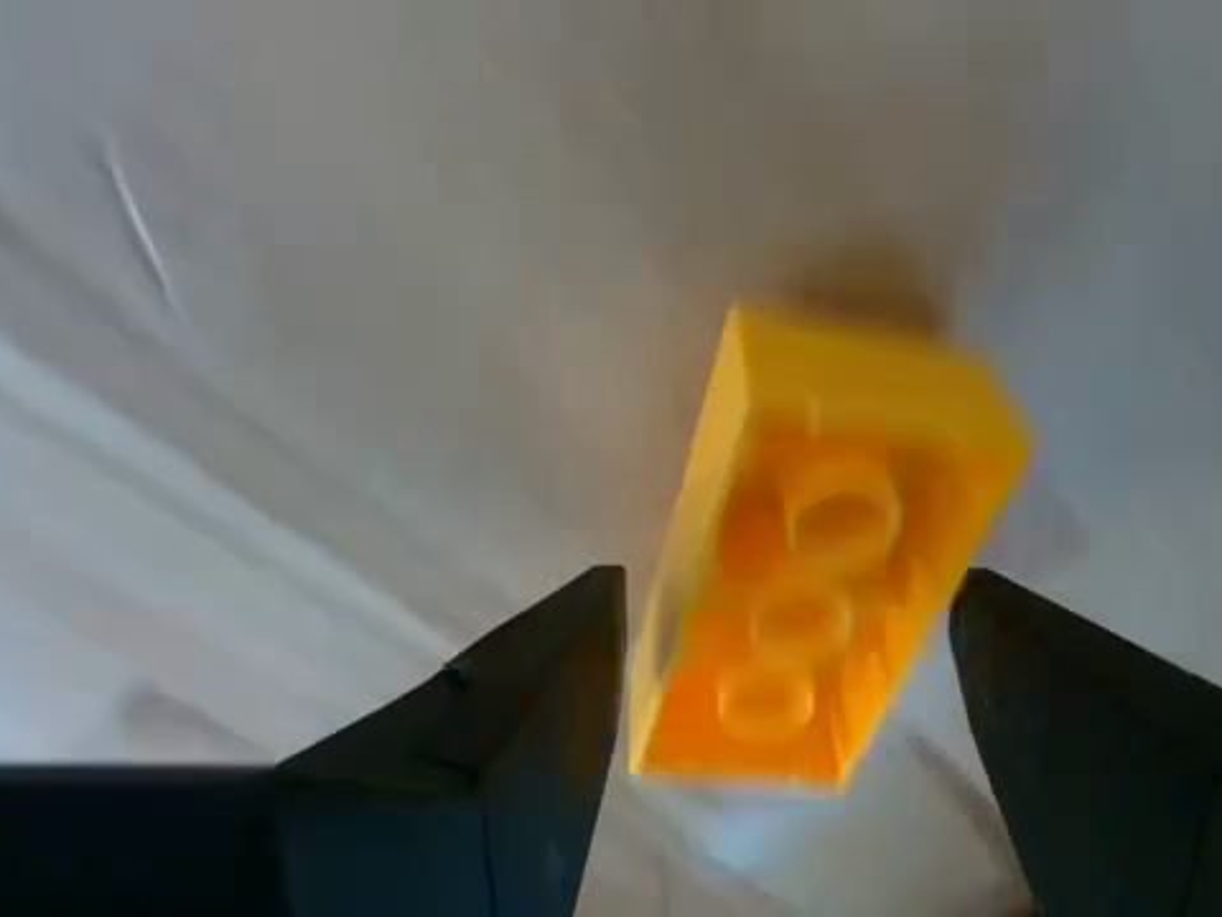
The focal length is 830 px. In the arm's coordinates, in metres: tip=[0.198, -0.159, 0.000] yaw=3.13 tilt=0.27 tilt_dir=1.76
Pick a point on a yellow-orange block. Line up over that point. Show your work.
Yellow-orange block: pixel (828, 561)
Where the gripper would land: (804, 610)
Offset right in the image: about 0.002 m
Offset up in the image: about 0.015 m
Image right, in the arm's axes = (cos(yaw), sin(yaw)) = (cos(3.13), sin(3.13)) = (-1.000, 0.012)
Image up, in the arm's axes = (-sin(yaw), cos(yaw)) = (-0.012, -1.000)
Move = offset right * image right + offset up * image up = 0.002 * (-1.000, 0.012) + 0.015 * (-0.012, -1.000) = (-0.002, -0.015) m
Goal = tip + move = (0.198, -0.159) + (-0.002, -0.015) = (0.196, -0.174) m
Distance to move = sqrt((-0.002)^2 + (-0.015)^2) = 0.015 m
Lined up before the move (within 0.02 m)? 0.015 < 0.02, so yes
